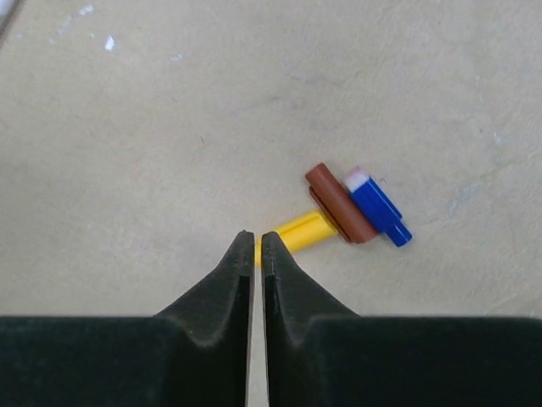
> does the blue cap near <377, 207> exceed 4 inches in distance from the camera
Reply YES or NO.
YES
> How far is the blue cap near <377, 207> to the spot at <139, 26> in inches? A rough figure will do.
approx 6 inches
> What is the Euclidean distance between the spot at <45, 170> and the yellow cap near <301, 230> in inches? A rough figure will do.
Around 6 inches, point to point.
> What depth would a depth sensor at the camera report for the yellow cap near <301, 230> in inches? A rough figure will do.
About 8 inches from the camera.
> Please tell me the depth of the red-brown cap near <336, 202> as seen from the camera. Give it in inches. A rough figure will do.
It's about 8 inches away.
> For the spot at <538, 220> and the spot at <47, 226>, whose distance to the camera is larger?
Probably the spot at <47, 226>.
